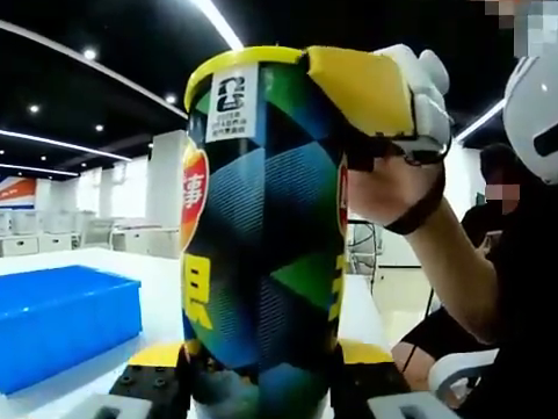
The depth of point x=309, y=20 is 191.0 cm.
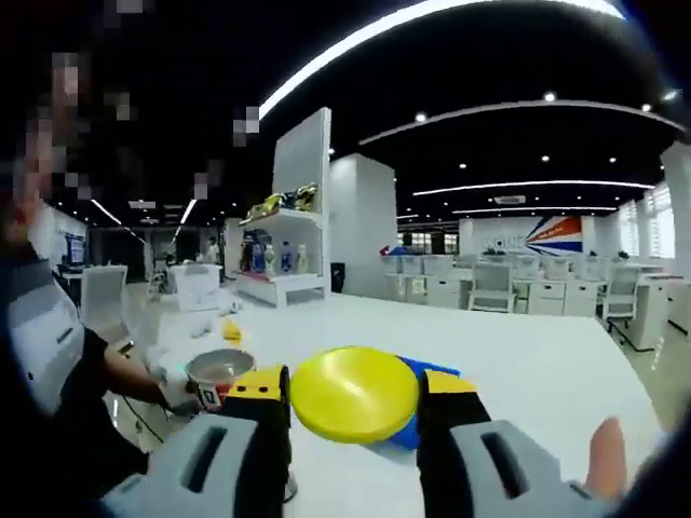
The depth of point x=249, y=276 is 135.6 cm.
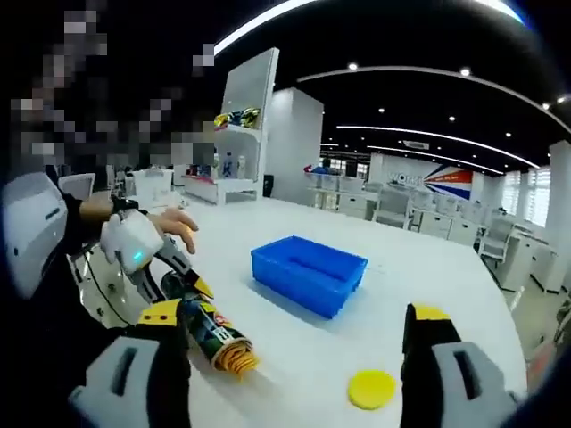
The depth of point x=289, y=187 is 312.8 cm.
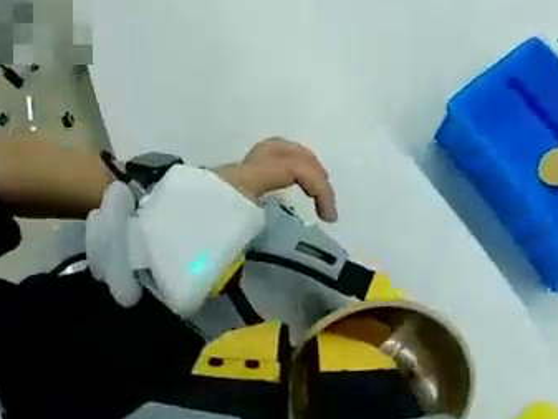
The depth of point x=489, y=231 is 30.9 cm.
